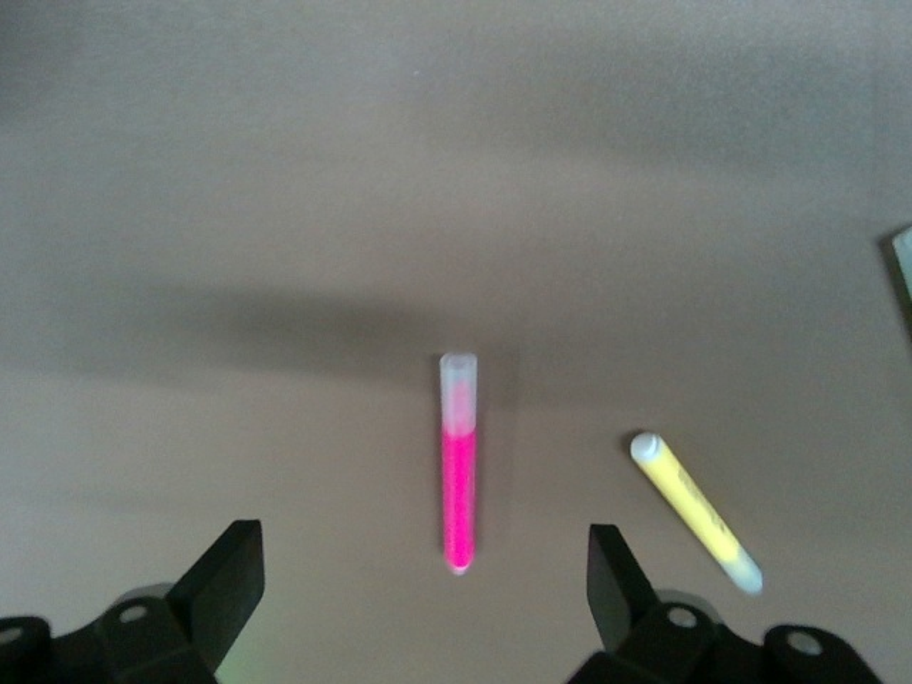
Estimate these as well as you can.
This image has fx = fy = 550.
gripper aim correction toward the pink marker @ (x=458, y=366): 9 millimetres to the right and 47 millimetres up
